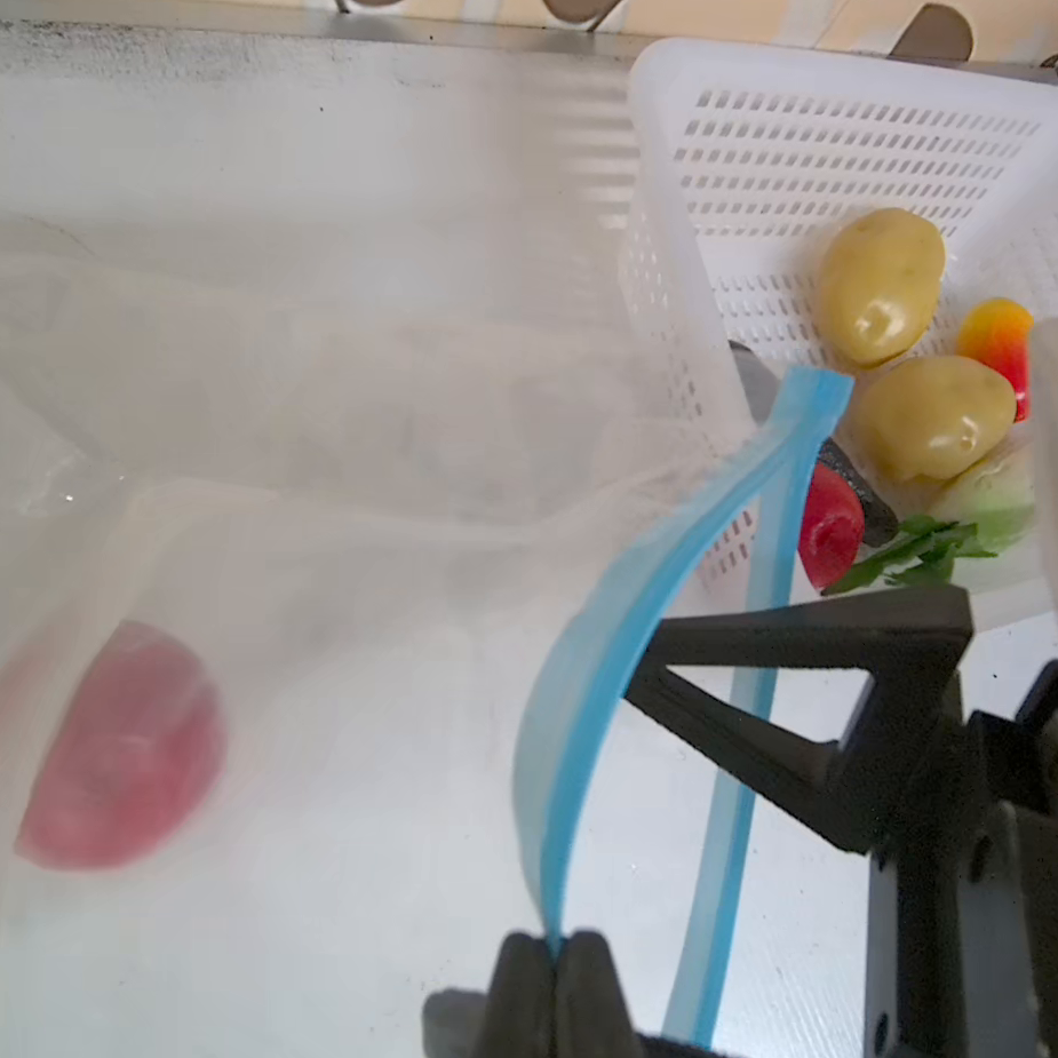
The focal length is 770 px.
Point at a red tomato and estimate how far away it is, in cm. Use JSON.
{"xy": [135, 758], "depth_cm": 28.0}
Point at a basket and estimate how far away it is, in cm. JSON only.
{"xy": [782, 138], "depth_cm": 39.7}
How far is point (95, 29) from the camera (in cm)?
35.7
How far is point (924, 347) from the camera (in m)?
0.494
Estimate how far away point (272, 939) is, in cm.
28.0
